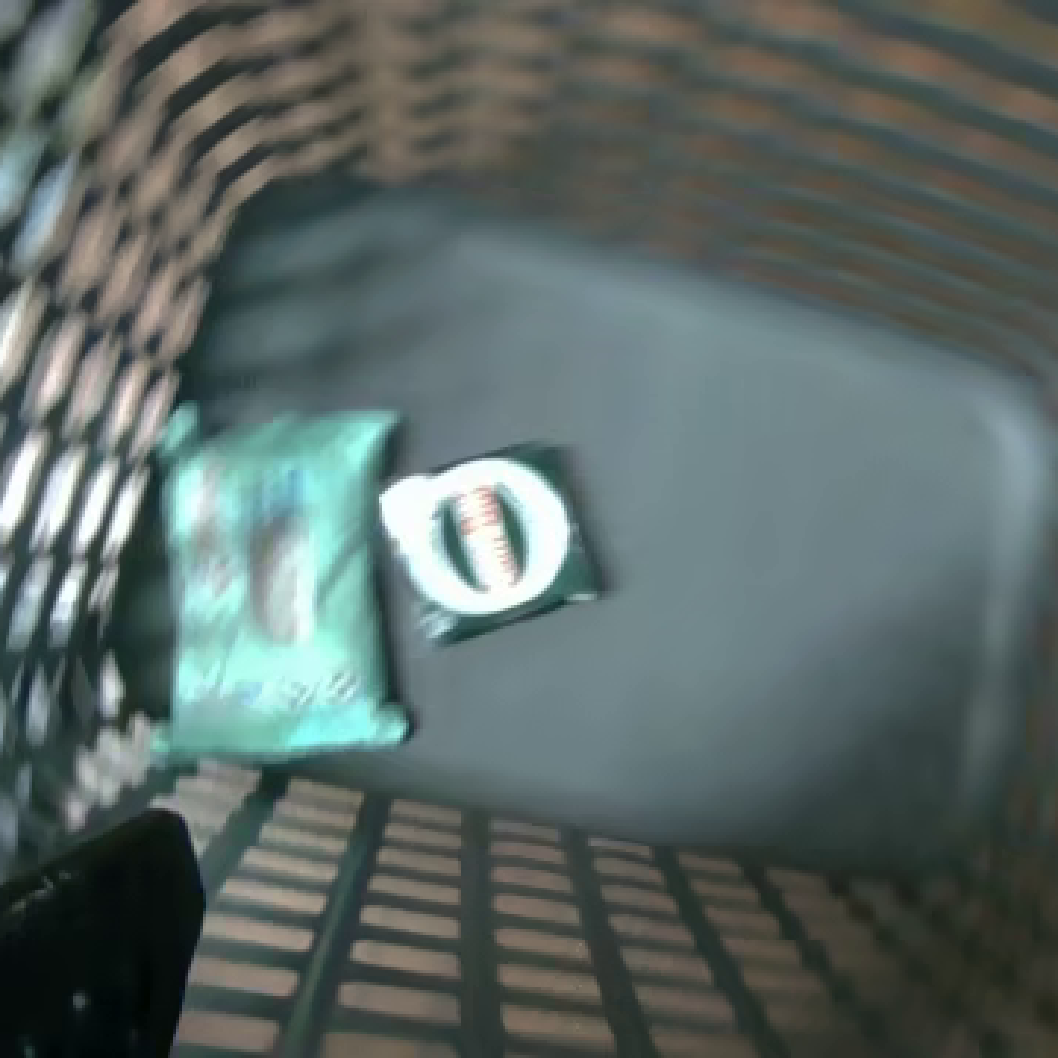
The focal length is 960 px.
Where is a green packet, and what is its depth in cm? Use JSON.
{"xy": [268, 498], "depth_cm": 33.5}
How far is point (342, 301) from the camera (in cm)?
37.5
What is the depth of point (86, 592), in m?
0.314
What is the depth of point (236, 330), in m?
0.364
